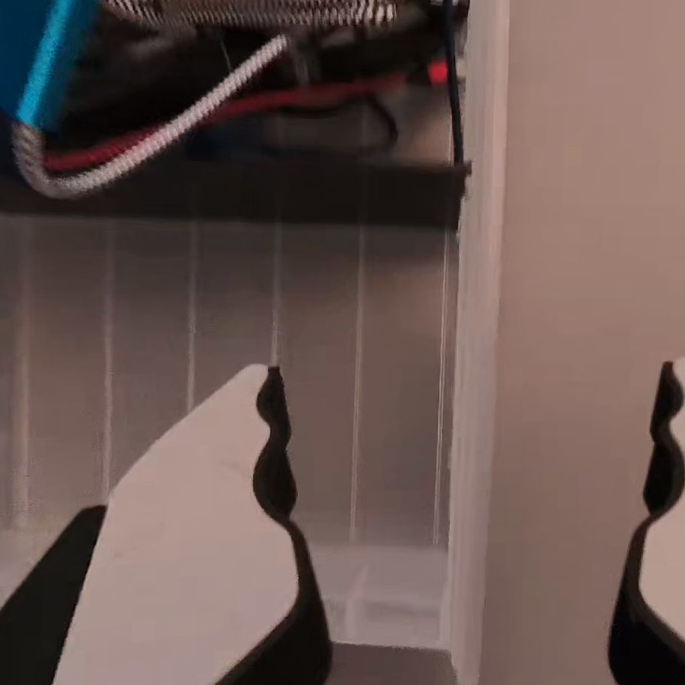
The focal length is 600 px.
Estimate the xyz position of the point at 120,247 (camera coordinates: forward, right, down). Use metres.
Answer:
(0.279, -0.086, -0.037)

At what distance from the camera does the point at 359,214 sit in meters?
0.219

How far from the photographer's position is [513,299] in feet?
0.786

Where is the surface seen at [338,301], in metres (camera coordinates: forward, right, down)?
(0.256, 0.002, -0.016)

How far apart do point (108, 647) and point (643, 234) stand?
0.227m

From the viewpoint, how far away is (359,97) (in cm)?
23.9

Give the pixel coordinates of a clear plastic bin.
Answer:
(479, 221)

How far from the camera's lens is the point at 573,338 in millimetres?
231

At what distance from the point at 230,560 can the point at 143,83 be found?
0.159 m

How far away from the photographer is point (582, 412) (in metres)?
0.229

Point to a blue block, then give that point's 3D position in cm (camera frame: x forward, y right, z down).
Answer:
(24, 38), at (11.9, -4.9, -4.9)

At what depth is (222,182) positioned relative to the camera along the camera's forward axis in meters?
0.205

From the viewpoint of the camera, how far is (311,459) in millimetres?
254

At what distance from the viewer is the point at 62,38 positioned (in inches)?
4.62
